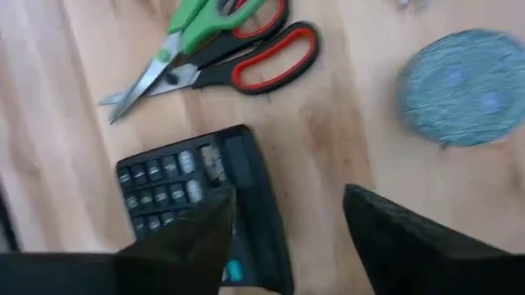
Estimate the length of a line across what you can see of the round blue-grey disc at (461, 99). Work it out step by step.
Physical size ≈ 6.0 cm
Edges: (461, 32), (461, 146)
Size in pixels = 146 - 32 = 114 px
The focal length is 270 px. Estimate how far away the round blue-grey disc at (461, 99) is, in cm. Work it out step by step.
Distance from the camera = focal length · physical size / size in pixels = 270 · 6.0 / 114 = 14.2 cm
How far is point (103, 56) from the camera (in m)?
0.230
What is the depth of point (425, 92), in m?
0.144
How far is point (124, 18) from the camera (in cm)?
22.0
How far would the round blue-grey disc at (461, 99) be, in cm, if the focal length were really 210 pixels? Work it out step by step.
Distance from the camera = focal length · physical size / size in pixels = 210 · 6.0 / 114 = 11.1 cm
